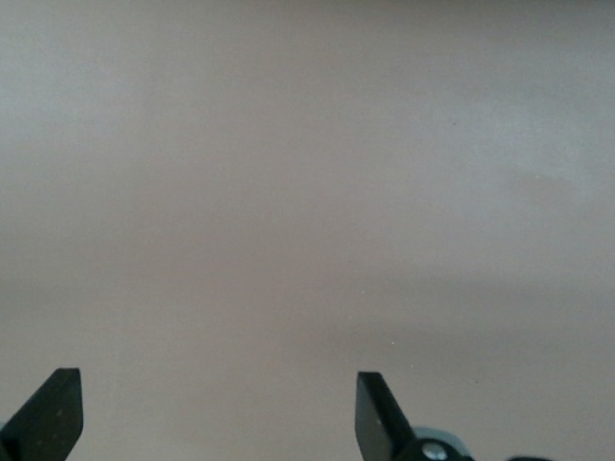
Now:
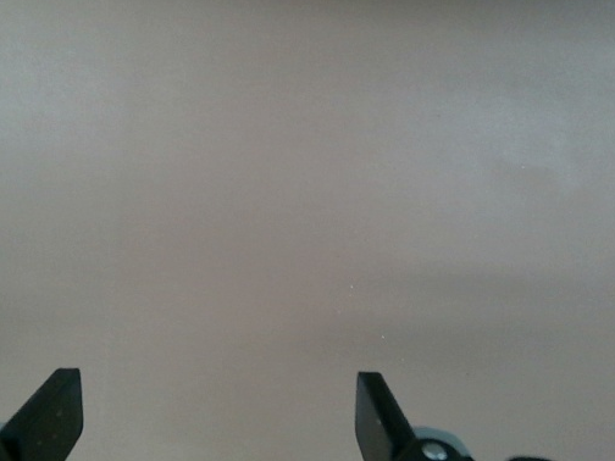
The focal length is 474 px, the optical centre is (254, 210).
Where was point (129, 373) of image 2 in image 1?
[139, 373]
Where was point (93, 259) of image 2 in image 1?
[106, 258]
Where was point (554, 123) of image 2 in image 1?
[570, 134]
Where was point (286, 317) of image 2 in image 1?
[296, 321]
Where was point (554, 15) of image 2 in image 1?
[573, 26]
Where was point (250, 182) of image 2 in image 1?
[265, 185]
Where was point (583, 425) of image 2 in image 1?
[592, 436]
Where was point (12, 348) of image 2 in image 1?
[23, 345]
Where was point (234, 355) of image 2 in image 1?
[244, 358]
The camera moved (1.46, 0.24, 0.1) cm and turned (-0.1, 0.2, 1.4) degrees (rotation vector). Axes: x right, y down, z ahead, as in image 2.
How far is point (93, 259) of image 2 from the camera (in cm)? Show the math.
Match in image 1: (106, 258)
Lens distortion: small
Corrected for the turn = (106, 258) rotated by (0.1, -0.2, -1.4) degrees = (105, 261)
Parallax in x = 105 − 93 = 12 px
Pixels from centre = 105 − 254 = -149 px
Depth = (focal length × move right − pixels from centre × move ahead) / parallax = (474 × 1.46 − (-149) × 0.1) / 12 = (692.04 − (-14.9)) / 12 = 706.94 / 12 = 58.9 cm
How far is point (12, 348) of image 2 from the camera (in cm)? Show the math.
Match in image 1: (23, 345)
Lens distortion: small
Corrected for the turn = (23, 345) rotated by (0.1, -0.2, -1.4) degrees = (24, 350)
Parallax in x = 24 − 12 = 12 px
Pixels from centre = 24 − 254 = -230 px
Depth = (focal length × move right − pixels from centre × move ahead) / parallax = (474 × 1.46 − (-230) × 0.1) / 12 = (692.04 − (-23)) / 12 = 715.04 / 12 = 59.6 cm
